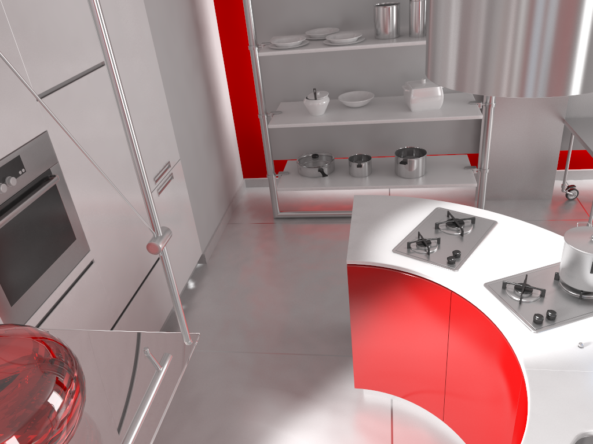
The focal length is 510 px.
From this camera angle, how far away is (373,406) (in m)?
2.60

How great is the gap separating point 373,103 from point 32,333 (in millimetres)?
3543

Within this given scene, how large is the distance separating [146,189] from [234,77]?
4030 millimetres

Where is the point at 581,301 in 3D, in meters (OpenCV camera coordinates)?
(1.01, 0.28, 1.83)

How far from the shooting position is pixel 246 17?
356cm

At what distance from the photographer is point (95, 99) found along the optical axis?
247 cm

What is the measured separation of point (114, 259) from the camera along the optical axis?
8.62 feet

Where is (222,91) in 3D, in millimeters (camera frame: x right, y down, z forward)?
(-630, -1110, 4347)

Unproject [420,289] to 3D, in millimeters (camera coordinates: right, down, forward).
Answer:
(512, 281, 2118)

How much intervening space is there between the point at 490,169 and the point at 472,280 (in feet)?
7.91

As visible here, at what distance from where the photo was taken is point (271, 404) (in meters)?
2.67

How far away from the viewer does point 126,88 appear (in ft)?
9.06

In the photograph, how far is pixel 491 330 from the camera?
1.84 meters

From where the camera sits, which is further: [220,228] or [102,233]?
[220,228]

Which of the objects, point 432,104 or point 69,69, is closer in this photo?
point 69,69

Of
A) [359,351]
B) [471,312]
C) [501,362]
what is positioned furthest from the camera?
[359,351]

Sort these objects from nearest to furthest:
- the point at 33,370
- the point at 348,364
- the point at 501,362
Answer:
the point at 33,370
the point at 501,362
the point at 348,364

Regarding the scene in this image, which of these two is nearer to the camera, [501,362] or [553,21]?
[553,21]

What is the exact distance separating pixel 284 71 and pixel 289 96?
207 mm

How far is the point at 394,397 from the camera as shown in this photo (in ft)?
8.57

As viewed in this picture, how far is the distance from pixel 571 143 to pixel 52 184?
3600mm

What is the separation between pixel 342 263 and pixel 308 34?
1.69 meters

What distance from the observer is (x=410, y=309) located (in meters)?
2.21
